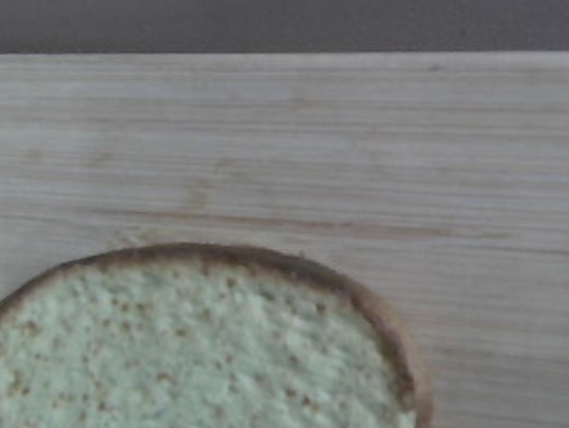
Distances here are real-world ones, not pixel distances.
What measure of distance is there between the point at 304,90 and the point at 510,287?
62 mm

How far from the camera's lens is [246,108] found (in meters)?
0.169

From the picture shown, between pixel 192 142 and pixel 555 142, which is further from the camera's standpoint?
pixel 192 142

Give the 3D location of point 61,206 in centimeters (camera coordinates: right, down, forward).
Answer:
(-5.4, -0.2, 18.3)

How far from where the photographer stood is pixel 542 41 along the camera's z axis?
0.548 feet

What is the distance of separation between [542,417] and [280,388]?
5.5cm

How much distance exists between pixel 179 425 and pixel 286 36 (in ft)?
0.314

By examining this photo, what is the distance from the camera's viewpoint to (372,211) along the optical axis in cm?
16.1

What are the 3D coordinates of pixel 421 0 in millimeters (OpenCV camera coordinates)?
(33, -51, 175)

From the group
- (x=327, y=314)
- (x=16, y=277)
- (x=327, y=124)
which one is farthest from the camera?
(x=16, y=277)

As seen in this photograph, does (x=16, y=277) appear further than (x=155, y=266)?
Yes

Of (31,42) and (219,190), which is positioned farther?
(31,42)

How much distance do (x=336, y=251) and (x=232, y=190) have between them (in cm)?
2.8

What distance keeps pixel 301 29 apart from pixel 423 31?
31 millimetres

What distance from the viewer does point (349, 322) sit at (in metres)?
0.142

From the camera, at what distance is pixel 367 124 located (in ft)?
0.530

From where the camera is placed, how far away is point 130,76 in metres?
0.177

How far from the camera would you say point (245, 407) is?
14.8 cm

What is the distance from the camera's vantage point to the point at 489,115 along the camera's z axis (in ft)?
0.505

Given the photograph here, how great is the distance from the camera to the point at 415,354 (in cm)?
14.7

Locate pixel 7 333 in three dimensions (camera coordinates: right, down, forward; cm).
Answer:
(-5.9, 2.5, 16.2)

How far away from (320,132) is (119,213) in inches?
2.04

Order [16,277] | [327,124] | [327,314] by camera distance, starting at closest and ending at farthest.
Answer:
[327,314]
[327,124]
[16,277]
